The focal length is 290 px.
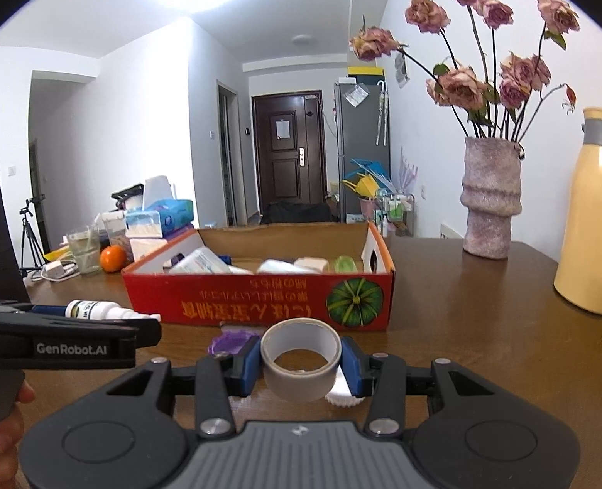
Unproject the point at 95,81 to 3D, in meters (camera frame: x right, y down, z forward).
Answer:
(-2.521, -2.128, 2.452)

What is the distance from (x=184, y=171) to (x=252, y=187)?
2018 mm

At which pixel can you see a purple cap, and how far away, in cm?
(227,341), 26.2 cm

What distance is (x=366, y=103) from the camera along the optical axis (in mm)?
2756

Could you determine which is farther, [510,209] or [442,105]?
[442,105]

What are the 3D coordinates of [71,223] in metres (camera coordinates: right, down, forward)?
(-3.175, -0.399, 3.049)

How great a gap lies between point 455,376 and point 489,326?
275 millimetres

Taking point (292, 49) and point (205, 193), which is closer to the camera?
point (205, 193)

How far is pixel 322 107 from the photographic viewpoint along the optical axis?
14.288ft

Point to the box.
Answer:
(262, 301)

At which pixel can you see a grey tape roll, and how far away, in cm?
(300, 357), 26.0 cm

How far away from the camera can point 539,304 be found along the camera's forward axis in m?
0.307

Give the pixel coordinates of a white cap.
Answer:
(343, 393)

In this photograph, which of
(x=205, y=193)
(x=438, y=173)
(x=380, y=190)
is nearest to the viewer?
(x=438, y=173)

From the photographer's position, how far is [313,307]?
0.294 metres

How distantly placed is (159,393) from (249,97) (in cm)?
513.6

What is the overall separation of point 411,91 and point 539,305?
2.015 metres

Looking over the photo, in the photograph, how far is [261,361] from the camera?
12.0 cm

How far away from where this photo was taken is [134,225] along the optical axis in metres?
0.518

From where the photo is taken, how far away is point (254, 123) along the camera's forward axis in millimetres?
4578

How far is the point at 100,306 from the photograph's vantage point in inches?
6.76

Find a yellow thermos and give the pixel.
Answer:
(586, 228)
